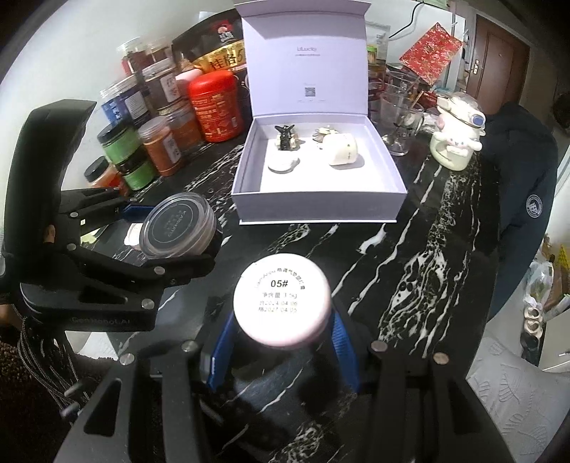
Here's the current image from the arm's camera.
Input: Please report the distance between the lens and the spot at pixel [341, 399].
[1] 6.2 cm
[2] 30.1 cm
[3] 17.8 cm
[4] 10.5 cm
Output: 3
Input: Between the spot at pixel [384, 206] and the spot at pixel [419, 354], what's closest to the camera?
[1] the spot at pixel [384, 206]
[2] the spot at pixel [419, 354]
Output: 2
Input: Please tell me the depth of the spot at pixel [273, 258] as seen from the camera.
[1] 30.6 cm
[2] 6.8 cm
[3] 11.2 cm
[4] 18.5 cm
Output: 3
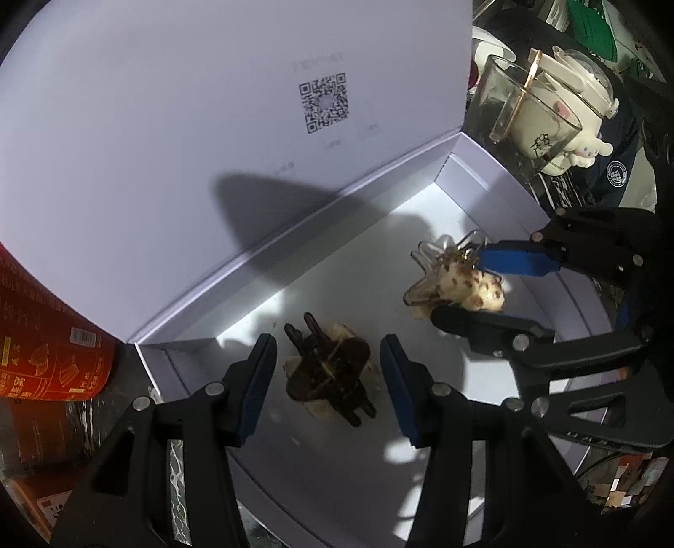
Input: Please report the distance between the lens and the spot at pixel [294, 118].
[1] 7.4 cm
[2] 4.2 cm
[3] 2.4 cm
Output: 1
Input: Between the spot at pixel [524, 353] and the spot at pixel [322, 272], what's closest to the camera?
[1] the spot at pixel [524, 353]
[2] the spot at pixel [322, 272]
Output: 1
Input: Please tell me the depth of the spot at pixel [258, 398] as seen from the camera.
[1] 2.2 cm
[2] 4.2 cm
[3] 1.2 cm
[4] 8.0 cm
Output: 4
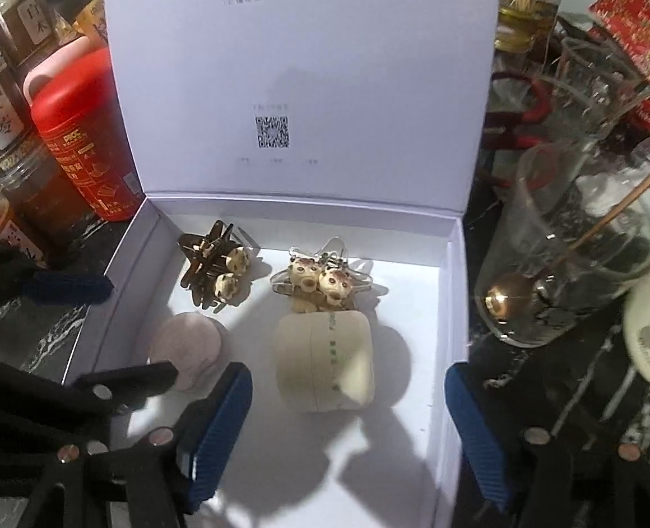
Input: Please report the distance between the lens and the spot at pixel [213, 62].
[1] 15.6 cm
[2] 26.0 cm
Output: 1
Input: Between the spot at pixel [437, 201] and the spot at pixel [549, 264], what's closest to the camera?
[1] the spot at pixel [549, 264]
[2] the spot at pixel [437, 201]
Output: 1
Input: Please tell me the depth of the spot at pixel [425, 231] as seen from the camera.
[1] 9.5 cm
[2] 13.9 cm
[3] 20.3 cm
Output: 3
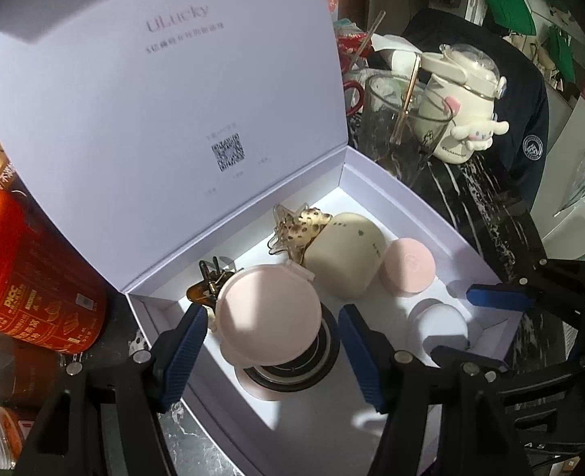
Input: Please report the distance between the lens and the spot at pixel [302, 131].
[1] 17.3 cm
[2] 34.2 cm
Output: 1
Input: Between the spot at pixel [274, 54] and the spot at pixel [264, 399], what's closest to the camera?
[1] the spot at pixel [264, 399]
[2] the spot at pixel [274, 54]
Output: 2
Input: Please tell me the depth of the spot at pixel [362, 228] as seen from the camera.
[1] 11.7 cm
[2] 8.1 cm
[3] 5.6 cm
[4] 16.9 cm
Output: 4
